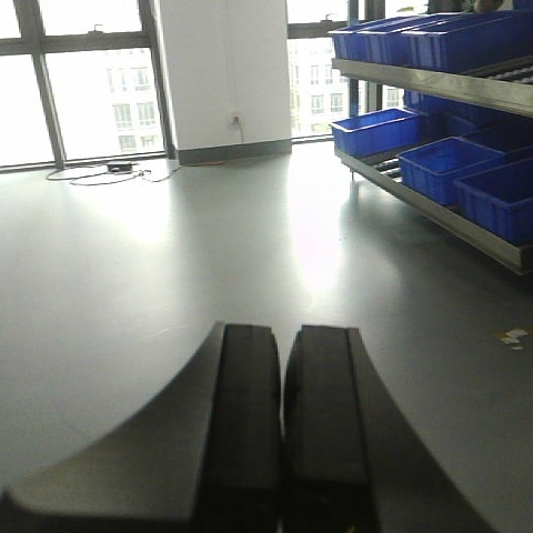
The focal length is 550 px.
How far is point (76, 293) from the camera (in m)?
2.182
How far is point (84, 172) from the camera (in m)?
3.847
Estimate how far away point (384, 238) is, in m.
2.529
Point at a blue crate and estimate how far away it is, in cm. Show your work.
Location: (383, 130)
Edges: (336, 142), (422, 121)
Span in pixels = sqrt((422 - 336)**2 + (142 - 121)**2) = 89 px
Real span ~ 44.7 cm
Distance from the camera = focal length * real span / span in pixels = 550 * 44.7 / 89 = 276.2 cm
